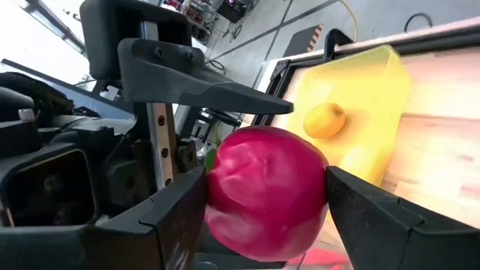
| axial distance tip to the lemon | 31.0 cm |
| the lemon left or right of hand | Right |
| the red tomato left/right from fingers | 0.2 cm to the left |
